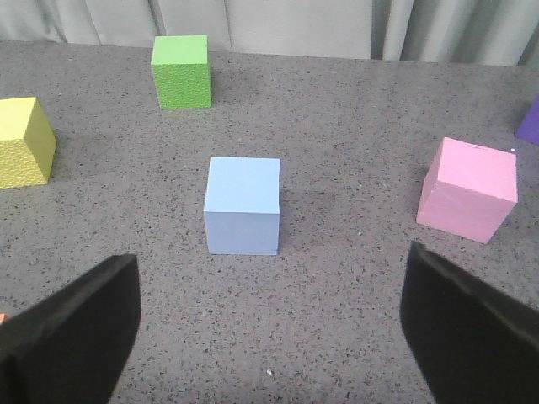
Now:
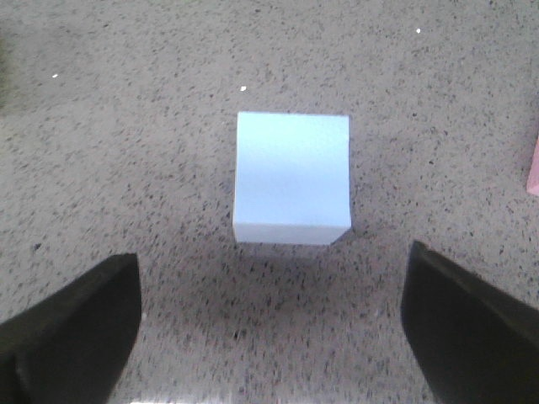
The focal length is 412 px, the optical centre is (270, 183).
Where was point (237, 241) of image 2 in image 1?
[210, 253]
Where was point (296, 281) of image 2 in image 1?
[251, 278]
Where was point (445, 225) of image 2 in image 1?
[359, 243]
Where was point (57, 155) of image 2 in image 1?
[87, 203]
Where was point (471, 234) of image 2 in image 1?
[378, 248]
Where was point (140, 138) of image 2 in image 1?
[146, 193]
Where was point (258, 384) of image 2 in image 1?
[219, 347]
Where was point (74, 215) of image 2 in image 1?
[94, 238]
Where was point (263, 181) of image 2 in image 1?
[225, 190]
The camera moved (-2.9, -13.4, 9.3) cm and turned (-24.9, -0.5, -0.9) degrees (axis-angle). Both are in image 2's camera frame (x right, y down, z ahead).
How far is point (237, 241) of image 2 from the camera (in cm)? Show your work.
Same point in image 1: (210, 253)
Lens distortion: small
With the camera's turn undone = (210, 253) rotated by (24.9, 0.5, 0.9) degrees = (213, 70)
Parallax in y = 70 - 241 = -171 px
Pixels from centre = 70 - 183 = -113 px
Depth = (focal length * move down - pixels from centre * move ahead) / parallax = (412 * (-13.4) - (-113) * 9.3) / (-171) = (-5520.8 - (-1050.9)) / (-171) = -4469.9 / (-171) = 26.1 cm
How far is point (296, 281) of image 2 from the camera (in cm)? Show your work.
Same point in image 1: (251, 278)
Lens distortion: small
With the camera's turn undone = (251, 278) rotated by (24.9, 0.5, 0.9) degrees = (255, 96)
Parallax in y = 96 - 281 = -185 px
Pixels from centre = 96 - 183 = -87 px
Depth = (focal length * move down - pixels from centre * move ahead) / parallax = (412 * (-13.4) - (-87) * 9.3) / (-185) = (-5520.8 - (-809.1)) / (-185) = -4711.7 / (-185) = 25.5 cm
